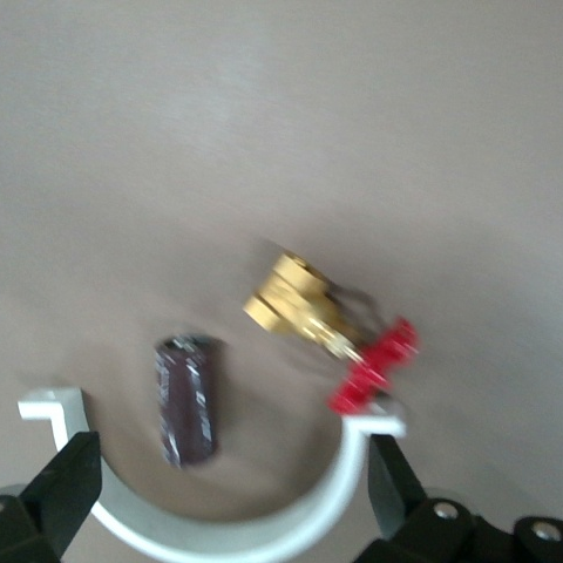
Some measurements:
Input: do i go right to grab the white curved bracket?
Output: No.
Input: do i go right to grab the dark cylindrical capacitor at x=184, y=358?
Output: No.
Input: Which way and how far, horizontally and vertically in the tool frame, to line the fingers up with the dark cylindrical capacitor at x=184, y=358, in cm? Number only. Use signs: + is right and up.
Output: [-2.8, 2.2]
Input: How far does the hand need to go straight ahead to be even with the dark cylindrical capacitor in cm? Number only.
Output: 5.9
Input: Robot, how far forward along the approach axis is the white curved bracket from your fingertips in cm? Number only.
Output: 7.9
